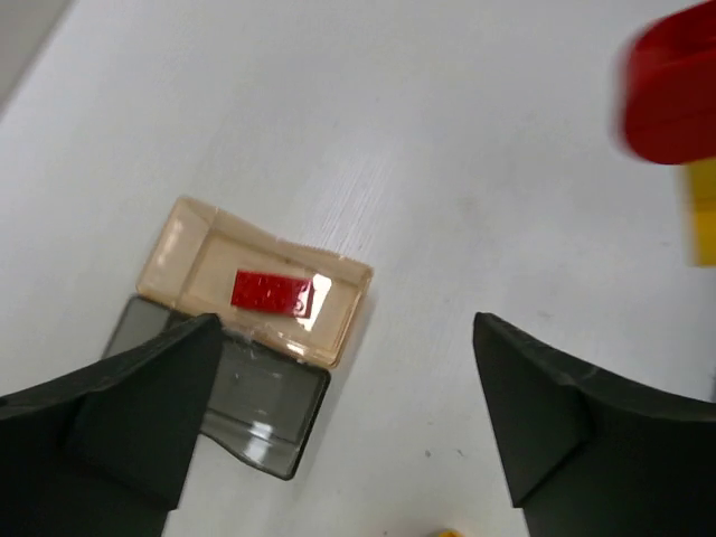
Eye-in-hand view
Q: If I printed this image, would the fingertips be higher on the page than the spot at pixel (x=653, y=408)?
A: yes
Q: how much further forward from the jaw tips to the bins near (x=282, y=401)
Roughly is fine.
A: 68 millimeters
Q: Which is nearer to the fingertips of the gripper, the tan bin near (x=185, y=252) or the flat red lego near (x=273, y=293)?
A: the flat red lego
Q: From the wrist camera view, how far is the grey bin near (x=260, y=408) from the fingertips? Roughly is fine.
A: 250 millimeters
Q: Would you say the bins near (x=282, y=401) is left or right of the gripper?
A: left
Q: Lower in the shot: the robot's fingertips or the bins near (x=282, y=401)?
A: the bins near (x=282, y=401)
